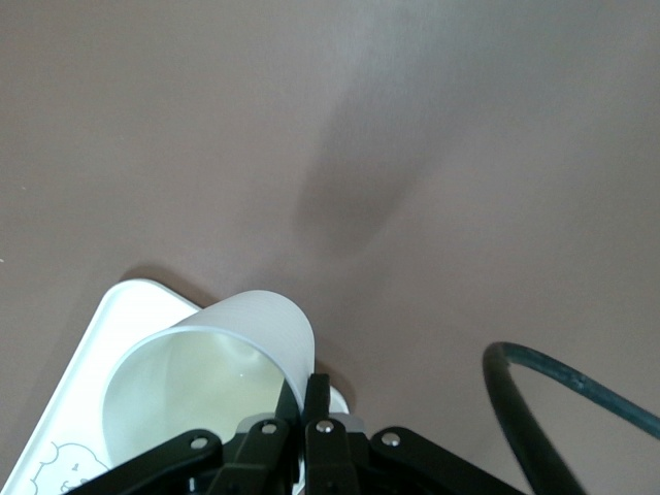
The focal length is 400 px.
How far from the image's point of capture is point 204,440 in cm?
10.9

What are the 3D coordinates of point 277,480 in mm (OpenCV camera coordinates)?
(-14, 59, 102)

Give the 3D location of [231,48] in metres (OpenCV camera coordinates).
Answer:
(-0.067, -0.134, 0.265)

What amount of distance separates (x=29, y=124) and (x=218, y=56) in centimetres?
14.7

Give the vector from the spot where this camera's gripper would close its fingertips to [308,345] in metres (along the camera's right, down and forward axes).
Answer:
(0.000, -0.014, 0.025)

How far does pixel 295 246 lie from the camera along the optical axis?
0.979 ft

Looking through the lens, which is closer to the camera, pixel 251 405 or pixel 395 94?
pixel 251 405

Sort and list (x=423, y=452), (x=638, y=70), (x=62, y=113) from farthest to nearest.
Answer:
(x=62, y=113), (x=638, y=70), (x=423, y=452)

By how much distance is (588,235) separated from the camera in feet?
0.936

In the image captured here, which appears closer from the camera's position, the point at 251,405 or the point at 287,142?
the point at 251,405

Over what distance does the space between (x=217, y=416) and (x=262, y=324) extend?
0.070 meters

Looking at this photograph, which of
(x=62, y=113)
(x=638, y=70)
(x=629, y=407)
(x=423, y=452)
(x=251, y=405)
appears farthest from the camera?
(x=629, y=407)

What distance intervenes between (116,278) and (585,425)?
0.398 meters

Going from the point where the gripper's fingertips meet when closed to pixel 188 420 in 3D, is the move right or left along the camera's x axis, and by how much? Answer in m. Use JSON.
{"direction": "left", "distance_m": 0.055}

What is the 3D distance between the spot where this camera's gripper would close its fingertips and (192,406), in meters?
0.061

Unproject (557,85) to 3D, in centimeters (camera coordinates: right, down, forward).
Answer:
(14.9, -10.8, 26.1)

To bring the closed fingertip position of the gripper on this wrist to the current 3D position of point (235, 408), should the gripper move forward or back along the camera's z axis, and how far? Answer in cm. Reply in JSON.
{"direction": "forward", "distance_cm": 4.0}

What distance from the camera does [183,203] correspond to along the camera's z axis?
0.963 feet

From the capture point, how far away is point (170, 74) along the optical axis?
27.1cm

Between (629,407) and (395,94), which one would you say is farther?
(629,407)

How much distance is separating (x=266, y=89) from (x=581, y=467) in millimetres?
396

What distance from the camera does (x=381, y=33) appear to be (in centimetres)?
25.8

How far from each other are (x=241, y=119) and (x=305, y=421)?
21.6cm

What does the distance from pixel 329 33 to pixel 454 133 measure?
106mm

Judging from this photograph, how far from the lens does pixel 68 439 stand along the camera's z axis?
35.2 cm

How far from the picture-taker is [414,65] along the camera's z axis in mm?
262

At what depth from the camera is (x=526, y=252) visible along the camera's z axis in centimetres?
29.1
